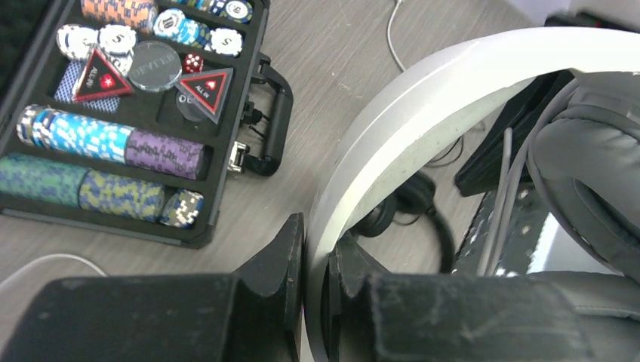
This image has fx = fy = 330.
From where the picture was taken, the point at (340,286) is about 71 millimetres away.
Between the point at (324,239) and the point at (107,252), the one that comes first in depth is the point at (324,239).
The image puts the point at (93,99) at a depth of 336 millimetres.
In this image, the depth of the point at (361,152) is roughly 93 millimetres.
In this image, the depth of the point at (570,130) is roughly 129 millimetres.
